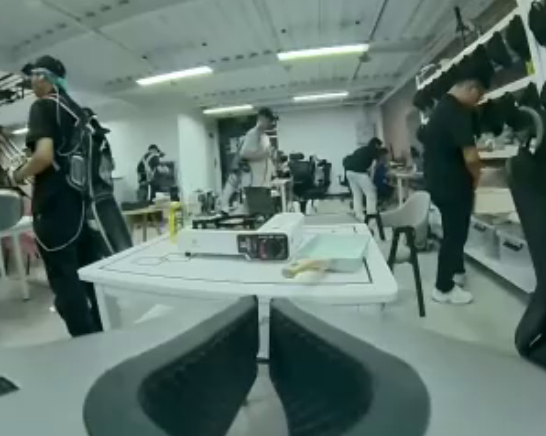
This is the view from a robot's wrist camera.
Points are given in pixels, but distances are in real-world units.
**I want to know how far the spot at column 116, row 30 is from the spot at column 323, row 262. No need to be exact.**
Approximately 3.7 meters.

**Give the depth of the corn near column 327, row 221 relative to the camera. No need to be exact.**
I can't tell, because I don't see any corn.

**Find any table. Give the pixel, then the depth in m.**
column 224, row 281, 0.7 meters

